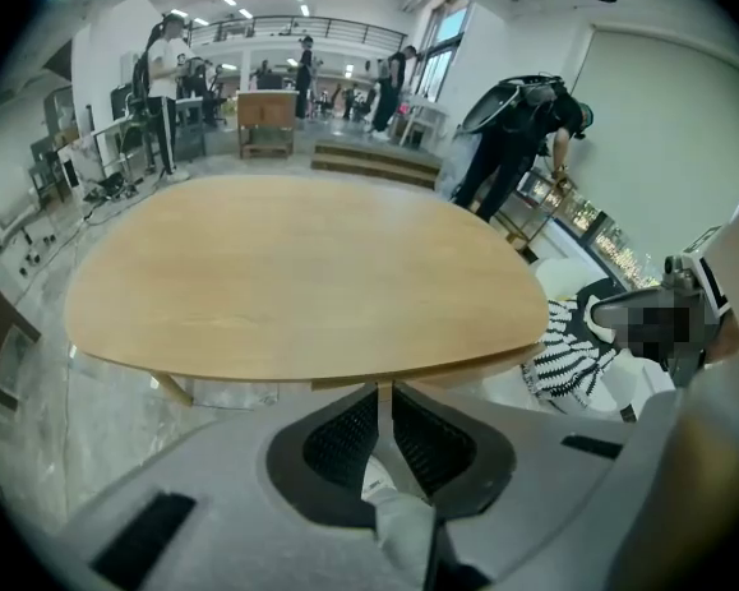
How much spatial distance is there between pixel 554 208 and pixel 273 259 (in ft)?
6.63

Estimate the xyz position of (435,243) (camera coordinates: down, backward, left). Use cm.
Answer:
(-10.1, -35.2, -12.8)

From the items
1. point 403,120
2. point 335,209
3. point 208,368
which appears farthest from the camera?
point 403,120

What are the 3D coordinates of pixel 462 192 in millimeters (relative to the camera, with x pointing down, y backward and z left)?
(-839, -1342, -748)

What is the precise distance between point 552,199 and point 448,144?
1708mm

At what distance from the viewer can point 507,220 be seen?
1.55 meters

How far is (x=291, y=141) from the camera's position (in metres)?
1.87

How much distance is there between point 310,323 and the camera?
0.20 meters

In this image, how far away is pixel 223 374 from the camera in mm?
148

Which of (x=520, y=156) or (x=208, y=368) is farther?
(x=520, y=156)

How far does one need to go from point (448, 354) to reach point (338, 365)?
122mm

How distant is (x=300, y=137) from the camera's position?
6.320ft

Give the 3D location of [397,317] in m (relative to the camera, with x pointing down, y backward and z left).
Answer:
(0.026, -0.227, -0.033)

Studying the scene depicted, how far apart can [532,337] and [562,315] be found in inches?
33.93

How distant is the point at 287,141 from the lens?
183.6 cm

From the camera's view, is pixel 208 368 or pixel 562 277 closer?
pixel 208 368

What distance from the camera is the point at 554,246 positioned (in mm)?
1146

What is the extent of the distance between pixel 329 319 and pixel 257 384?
1.646ft

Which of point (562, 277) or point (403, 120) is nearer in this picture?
point (562, 277)

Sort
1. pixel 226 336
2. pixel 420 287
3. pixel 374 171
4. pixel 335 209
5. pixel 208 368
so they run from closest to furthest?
pixel 208 368 → pixel 226 336 → pixel 420 287 → pixel 335 209 → pixel 374 171

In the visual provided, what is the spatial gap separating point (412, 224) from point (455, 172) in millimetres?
1790

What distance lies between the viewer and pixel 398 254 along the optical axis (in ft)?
1.00

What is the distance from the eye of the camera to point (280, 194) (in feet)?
1.20
